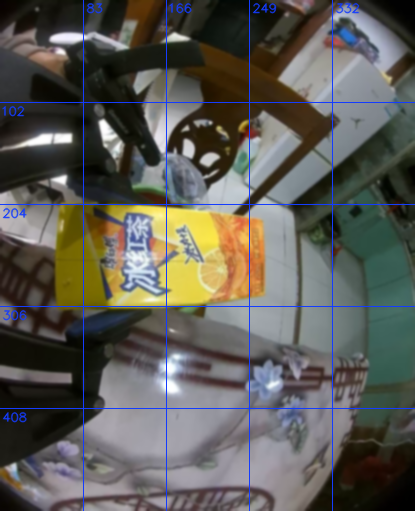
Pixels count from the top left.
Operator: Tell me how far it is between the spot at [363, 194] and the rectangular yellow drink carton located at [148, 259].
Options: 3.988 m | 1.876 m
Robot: 1.876 m
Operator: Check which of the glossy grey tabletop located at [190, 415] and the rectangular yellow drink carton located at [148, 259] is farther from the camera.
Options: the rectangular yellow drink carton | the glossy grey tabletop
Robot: the glossy grey tabletop
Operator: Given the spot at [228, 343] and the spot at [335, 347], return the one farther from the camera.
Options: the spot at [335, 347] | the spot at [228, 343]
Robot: the spot at [335, 347]
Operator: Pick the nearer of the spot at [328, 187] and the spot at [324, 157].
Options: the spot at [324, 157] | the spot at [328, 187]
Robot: the spot at [324, 157]
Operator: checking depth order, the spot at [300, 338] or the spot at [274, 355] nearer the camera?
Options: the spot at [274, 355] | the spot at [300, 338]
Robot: the spot at [274, 355]
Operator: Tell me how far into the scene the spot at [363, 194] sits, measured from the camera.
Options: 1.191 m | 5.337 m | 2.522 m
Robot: 1.191 m
